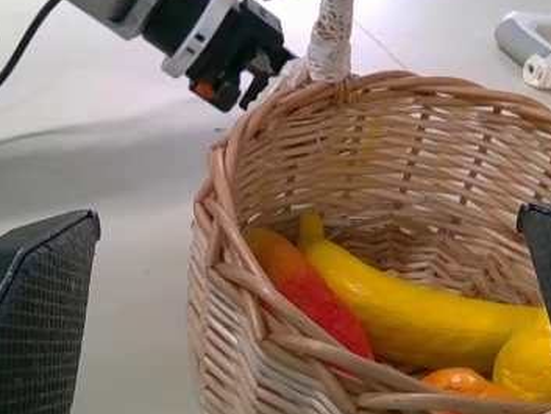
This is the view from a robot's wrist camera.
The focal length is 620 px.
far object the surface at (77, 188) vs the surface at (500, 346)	surface at (77, 188)
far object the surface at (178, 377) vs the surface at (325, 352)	surface at (178, 377)
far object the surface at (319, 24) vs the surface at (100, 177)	surface at (100, 177)
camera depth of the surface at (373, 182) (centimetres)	32.4
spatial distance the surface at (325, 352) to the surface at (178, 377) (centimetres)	12.6
